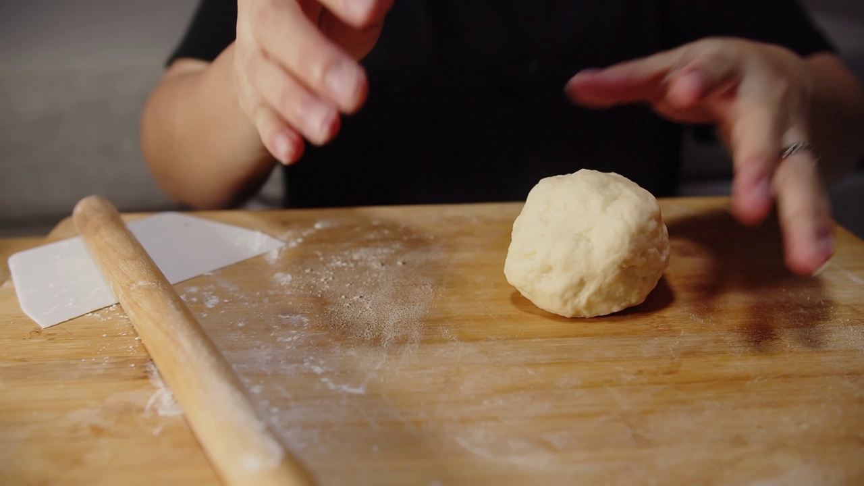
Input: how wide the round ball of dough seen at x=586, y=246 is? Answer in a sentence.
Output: It measures about 2.8 inches.
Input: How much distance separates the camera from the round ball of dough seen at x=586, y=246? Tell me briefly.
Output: Roughly 13.9 inches.
